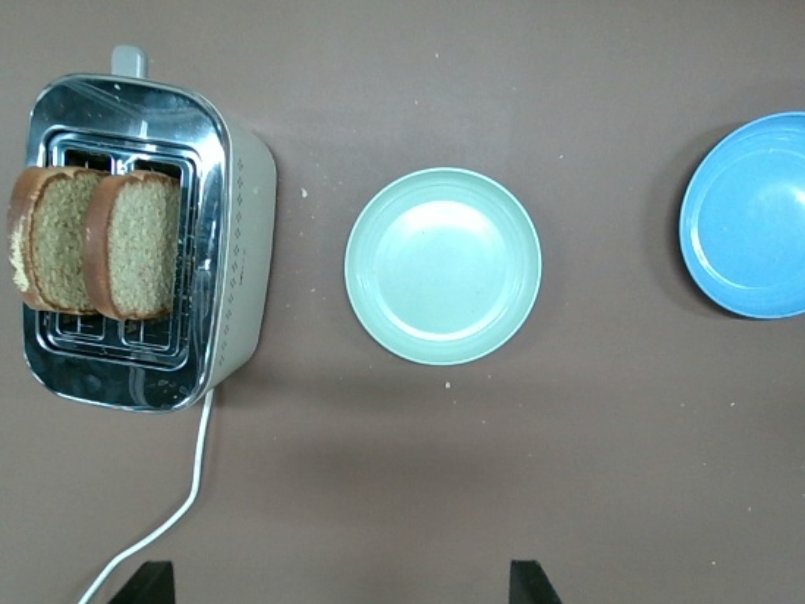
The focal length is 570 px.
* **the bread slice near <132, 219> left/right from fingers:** Left: 0.162 metres.
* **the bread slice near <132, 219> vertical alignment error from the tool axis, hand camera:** Up: 0.138 metres.
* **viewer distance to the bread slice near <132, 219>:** 0.393 metres.
